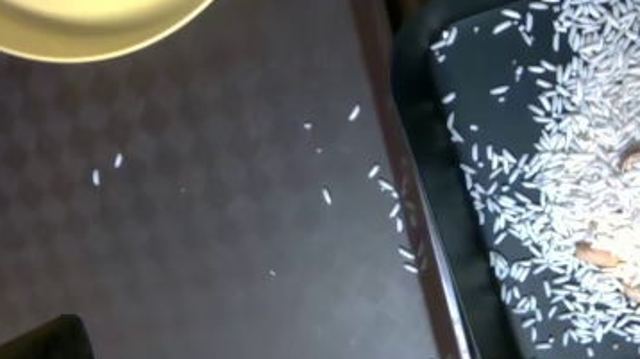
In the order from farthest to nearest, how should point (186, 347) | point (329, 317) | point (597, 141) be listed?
point (186, 347), point (329, 317), point (597, 141)

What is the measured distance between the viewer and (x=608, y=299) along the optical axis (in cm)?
21.4

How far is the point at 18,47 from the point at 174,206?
0.09 metres

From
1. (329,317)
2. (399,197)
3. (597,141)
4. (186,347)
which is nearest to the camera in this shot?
(597,141)

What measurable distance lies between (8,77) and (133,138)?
0.06 meters

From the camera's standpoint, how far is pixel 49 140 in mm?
259

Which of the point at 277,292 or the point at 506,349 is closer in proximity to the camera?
the point at 506,349

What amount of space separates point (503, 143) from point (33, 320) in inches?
9.16

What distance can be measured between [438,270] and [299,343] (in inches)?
2.79

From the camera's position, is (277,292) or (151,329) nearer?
(277,292)

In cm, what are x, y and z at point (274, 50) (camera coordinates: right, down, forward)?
(-1.7, -4.9, 22.2)

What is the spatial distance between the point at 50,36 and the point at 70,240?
0.09 metres

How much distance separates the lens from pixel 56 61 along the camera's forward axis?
24.8cm

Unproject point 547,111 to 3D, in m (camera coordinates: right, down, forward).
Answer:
(0.082, -0.024, 0.202)

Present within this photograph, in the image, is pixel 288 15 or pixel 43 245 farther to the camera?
pixel 43 245

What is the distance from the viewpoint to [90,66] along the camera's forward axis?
244mm

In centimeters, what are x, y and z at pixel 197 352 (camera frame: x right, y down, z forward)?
(-5.4, 7.8, 27.0)

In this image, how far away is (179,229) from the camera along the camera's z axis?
0.834 ft

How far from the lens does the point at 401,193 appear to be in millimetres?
225

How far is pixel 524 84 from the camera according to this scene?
20.2 centimetres

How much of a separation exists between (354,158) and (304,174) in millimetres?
22

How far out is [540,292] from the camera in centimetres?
22.1

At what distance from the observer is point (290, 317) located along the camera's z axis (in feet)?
0.83
